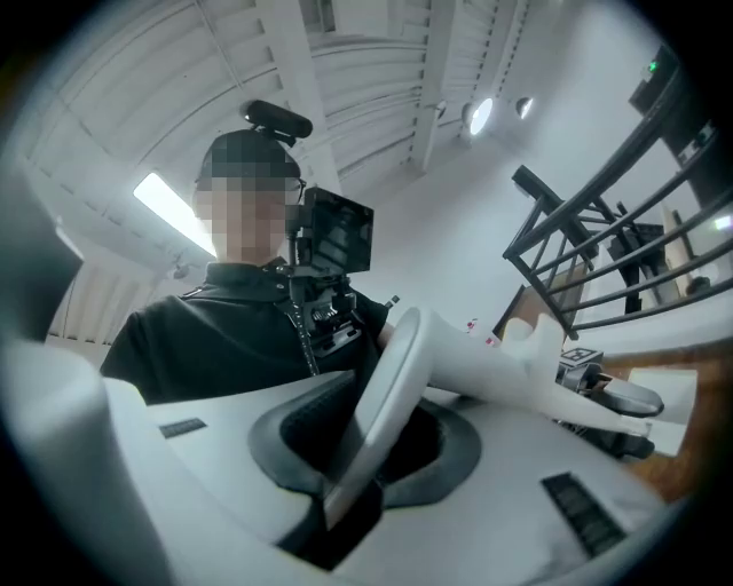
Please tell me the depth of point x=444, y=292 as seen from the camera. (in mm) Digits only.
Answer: 2210
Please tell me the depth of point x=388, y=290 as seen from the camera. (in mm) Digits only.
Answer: 2284
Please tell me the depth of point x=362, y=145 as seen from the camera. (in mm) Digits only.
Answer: 1888
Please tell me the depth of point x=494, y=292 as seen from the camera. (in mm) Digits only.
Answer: 2154
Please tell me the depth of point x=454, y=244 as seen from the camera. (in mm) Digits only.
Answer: 2351
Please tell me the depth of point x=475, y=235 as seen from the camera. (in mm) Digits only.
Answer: 2362
